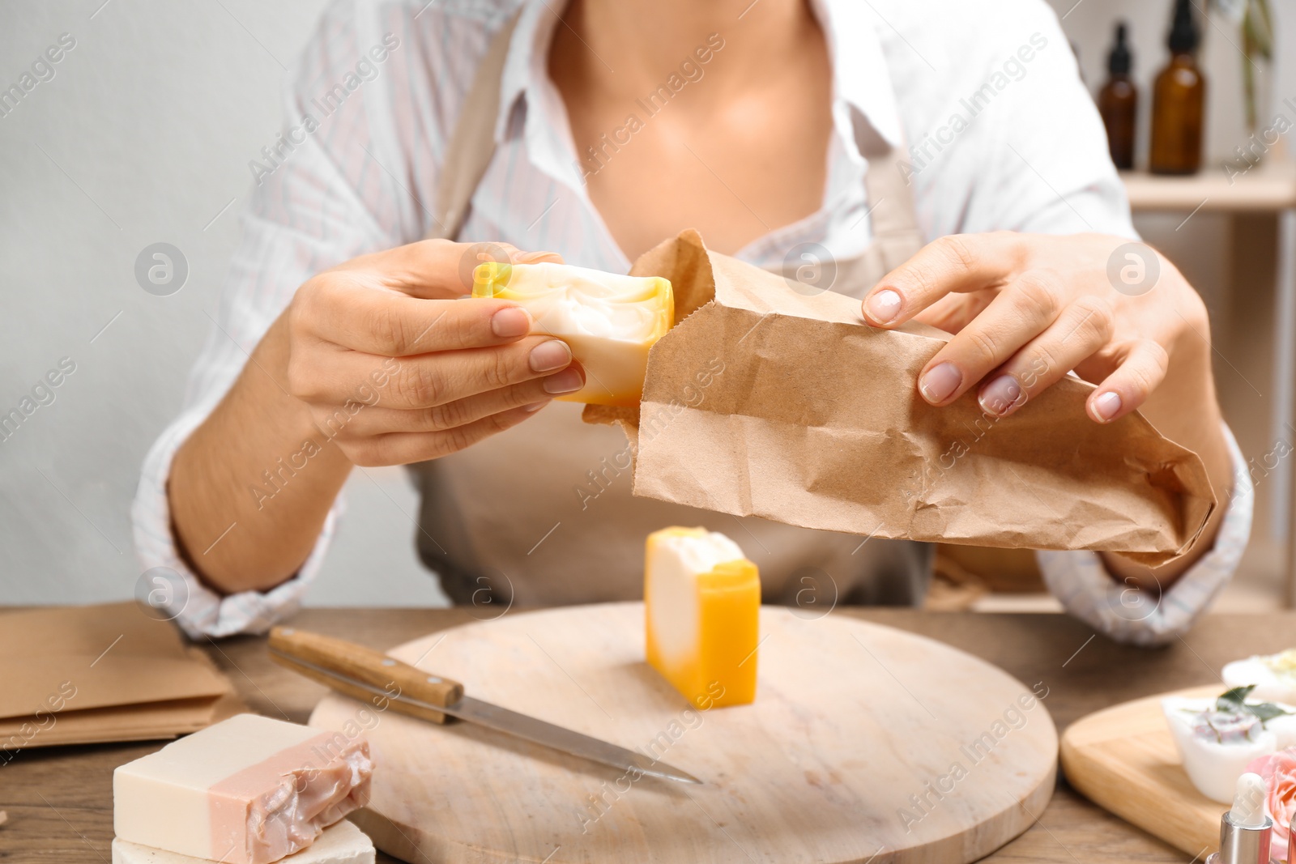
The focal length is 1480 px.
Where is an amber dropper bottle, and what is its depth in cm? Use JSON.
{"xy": [1120, 103], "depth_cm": 110.9}
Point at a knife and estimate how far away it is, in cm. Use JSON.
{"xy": [437, 697], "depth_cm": 52.8}
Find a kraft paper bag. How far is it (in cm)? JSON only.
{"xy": [875, 438], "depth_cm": 45.8}
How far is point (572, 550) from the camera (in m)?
0.74
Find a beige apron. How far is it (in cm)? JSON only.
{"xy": [582, 473], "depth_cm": 71.6}
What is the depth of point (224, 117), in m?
0.82
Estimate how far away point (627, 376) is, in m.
0.48
